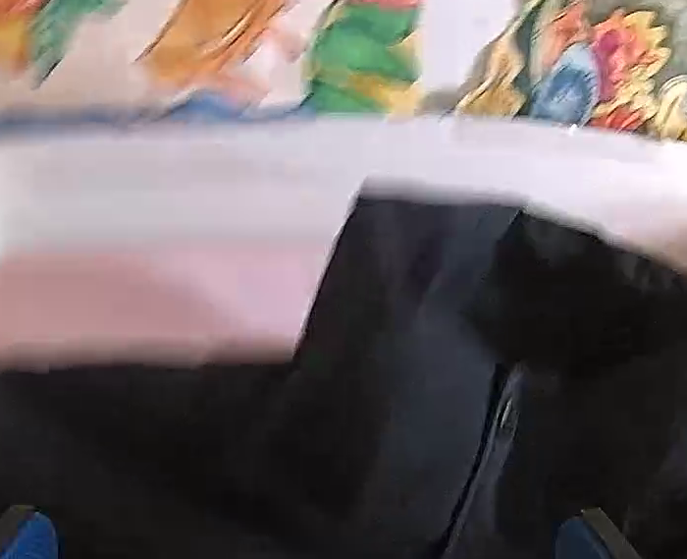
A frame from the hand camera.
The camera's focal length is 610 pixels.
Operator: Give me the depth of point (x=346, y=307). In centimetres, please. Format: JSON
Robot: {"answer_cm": 18.7}
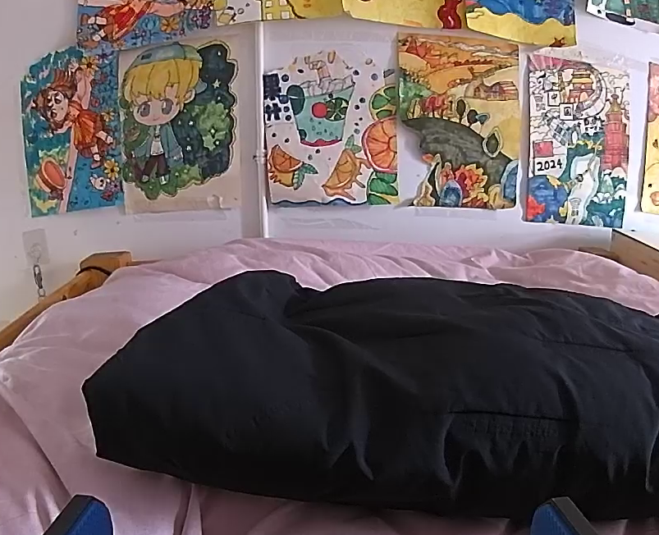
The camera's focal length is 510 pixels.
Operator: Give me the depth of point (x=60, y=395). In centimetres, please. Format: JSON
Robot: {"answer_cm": 33.1}
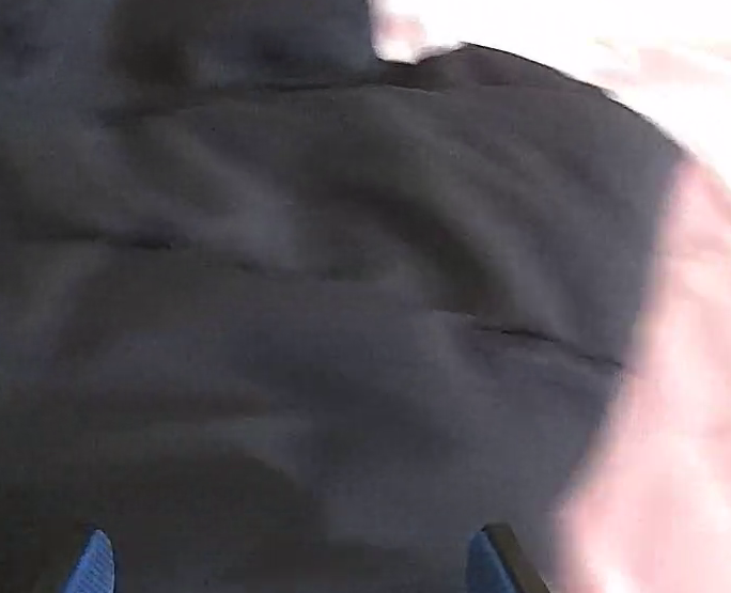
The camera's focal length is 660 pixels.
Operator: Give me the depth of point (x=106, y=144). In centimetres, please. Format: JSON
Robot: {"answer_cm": 24.6}
